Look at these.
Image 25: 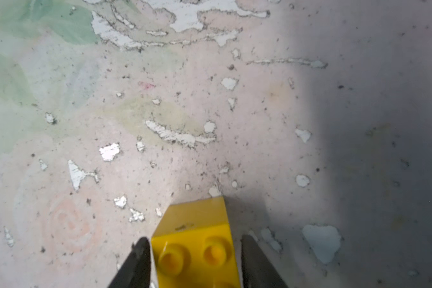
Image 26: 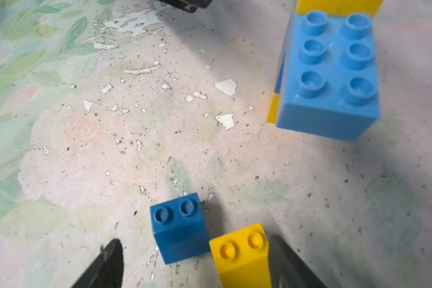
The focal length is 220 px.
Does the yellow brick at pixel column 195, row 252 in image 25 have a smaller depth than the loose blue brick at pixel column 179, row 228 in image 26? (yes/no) yes
